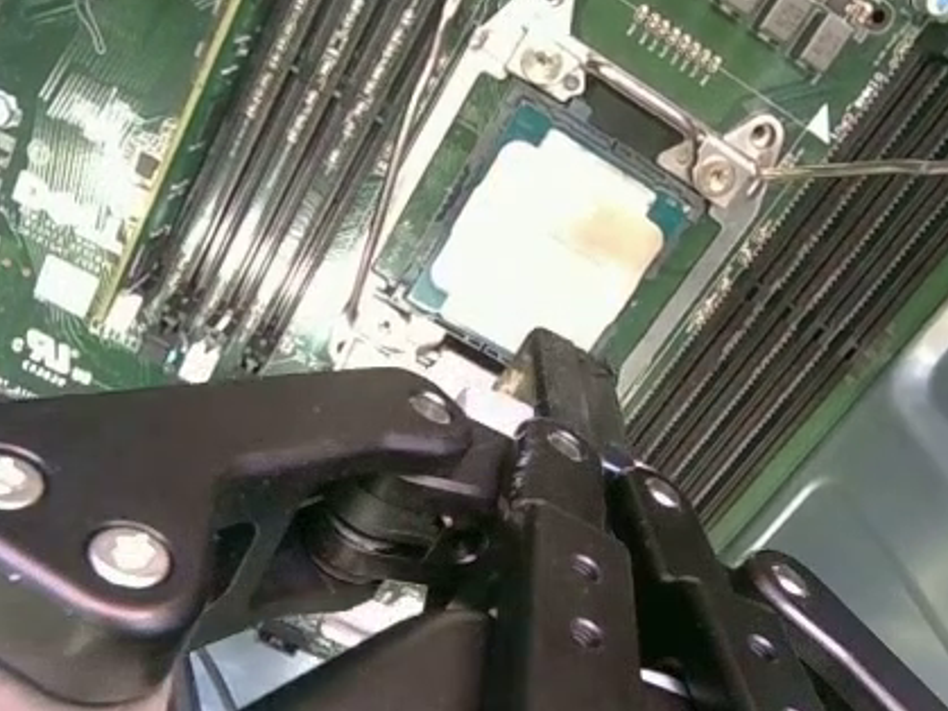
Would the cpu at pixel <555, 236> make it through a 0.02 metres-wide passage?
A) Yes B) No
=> B) No
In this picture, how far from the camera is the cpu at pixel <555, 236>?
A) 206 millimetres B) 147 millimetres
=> A) 206 millimetres
